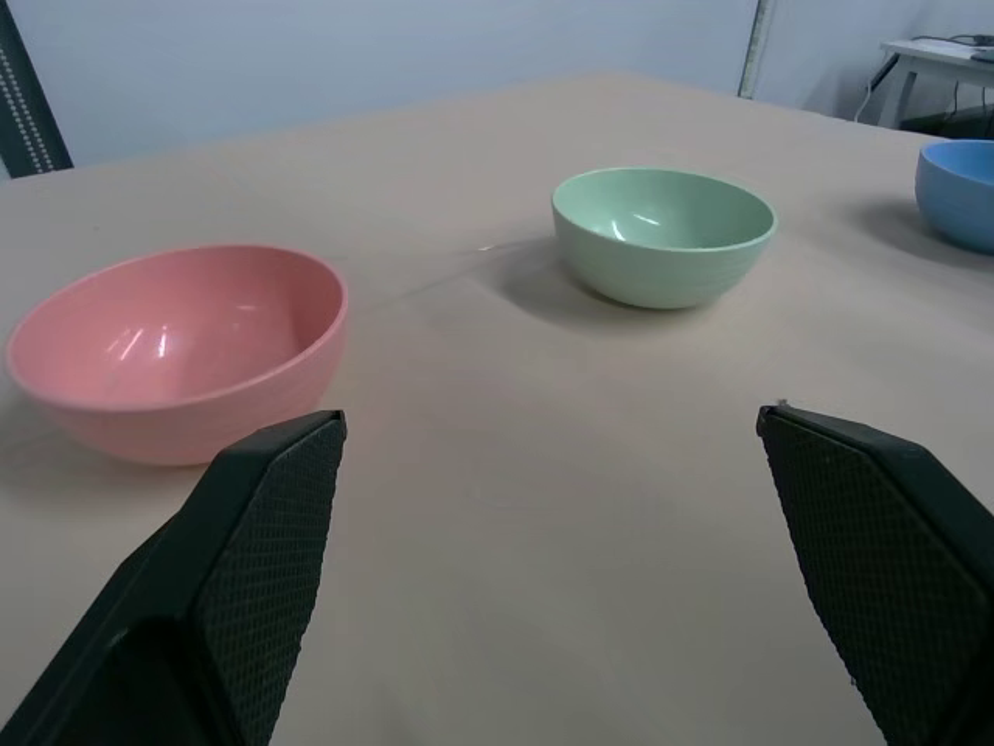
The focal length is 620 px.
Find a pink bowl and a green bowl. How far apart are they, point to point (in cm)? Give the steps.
Pink bowl: at (179, 350), depth ~ 30.2 cm
Green bowl: at (665, 232), depth ~ 41.8 cm
Gap in the image plane ~ 28.5 cm
Depth gap = 41.8 - 30.2 = 11.6 cm
Total distance = sqrt(gap in the image plane**2 + depth gap**2) = sqrt(28.5**2 + 11.6**2) = 30.8 cm
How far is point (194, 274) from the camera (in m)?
0.31
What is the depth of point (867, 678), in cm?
7.7
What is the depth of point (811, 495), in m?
0.09
